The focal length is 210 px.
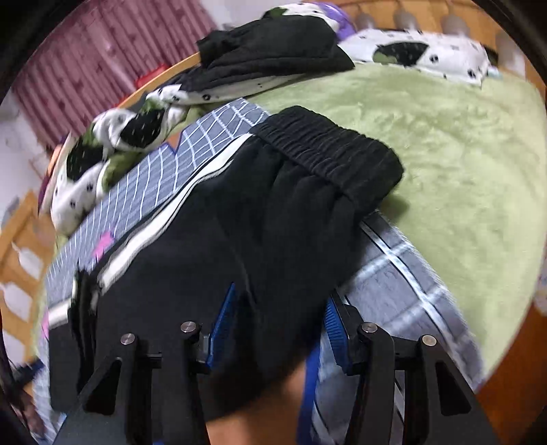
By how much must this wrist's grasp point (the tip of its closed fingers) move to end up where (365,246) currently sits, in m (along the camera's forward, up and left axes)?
(0.002, 0.028, -0.057)

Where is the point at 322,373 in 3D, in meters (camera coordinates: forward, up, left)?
(0.097, -0.078, -0.025)

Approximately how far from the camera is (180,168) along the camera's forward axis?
36.4cm

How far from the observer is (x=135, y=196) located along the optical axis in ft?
1.265

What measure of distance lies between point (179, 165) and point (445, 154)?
0.437 metres

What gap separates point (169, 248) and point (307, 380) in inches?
6.83

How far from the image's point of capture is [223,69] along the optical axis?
0.475m

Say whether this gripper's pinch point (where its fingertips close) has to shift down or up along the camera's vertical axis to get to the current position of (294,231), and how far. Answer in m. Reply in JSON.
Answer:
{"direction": "up", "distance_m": 0.038}

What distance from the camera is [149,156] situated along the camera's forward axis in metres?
0.467

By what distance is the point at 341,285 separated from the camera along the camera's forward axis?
124 millimetres

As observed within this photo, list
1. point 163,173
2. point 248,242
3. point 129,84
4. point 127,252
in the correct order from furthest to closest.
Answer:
point 129,84, point 163,173, point 127,252, point 248,242

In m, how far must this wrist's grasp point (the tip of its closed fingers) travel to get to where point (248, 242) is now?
0.041

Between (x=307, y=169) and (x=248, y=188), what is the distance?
4.8 cm

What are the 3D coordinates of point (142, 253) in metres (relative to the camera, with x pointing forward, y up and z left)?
(0.213, -0.025, 0.161)

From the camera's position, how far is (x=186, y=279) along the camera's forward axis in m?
0.166

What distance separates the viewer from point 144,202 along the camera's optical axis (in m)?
0.345

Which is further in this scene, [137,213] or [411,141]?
[137,213]

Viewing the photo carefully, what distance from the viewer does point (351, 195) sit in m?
0.112

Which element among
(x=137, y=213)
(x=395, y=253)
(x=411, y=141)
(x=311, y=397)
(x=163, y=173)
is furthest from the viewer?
(x=163, y=173)

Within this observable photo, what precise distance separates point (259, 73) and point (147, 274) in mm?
582

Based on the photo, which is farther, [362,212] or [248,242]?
[248,242]

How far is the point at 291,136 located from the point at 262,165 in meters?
0.032

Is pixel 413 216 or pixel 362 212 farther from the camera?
pixel 413 216

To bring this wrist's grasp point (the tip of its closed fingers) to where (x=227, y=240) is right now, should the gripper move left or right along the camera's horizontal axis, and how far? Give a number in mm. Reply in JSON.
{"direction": "left", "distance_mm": 41}

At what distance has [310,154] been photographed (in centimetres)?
13.3

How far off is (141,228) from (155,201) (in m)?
0.102

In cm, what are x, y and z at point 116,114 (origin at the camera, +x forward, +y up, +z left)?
(42.0, 35.6, 48.5)
